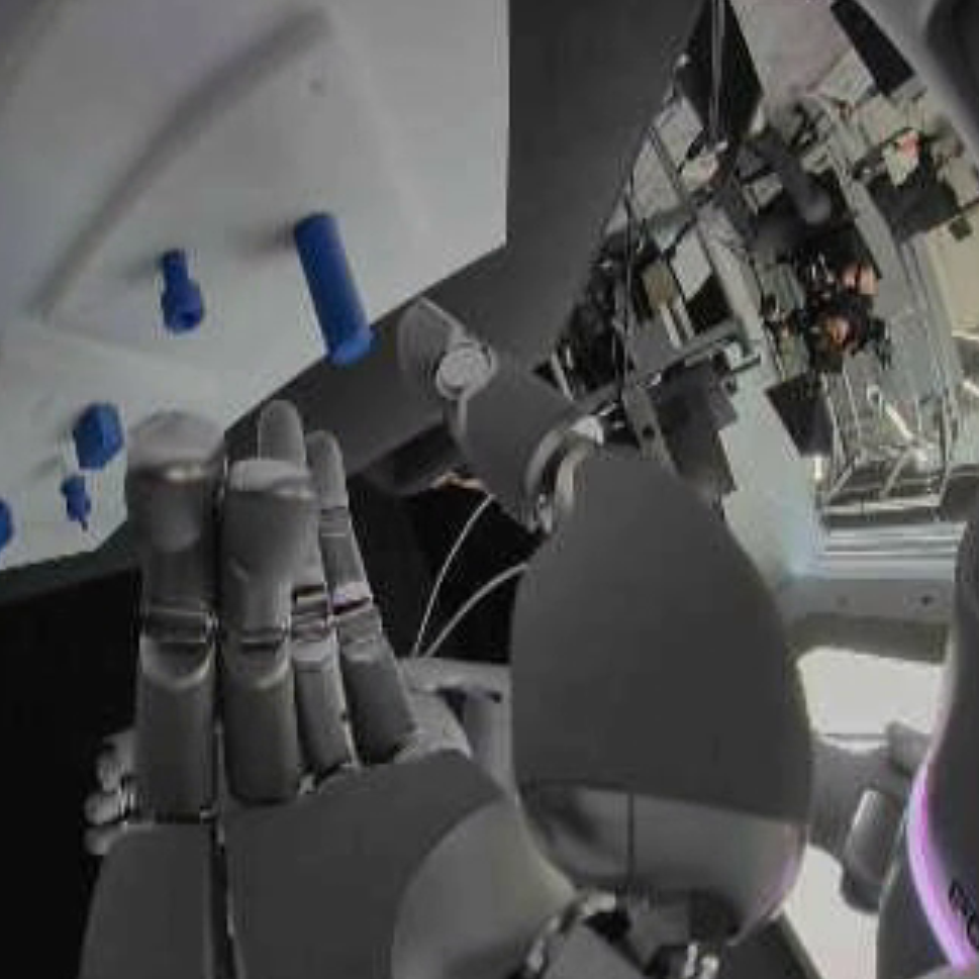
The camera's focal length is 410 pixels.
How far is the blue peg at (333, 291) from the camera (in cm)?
12.2
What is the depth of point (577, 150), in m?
0.159
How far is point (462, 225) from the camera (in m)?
0.183
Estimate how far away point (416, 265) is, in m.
0.199
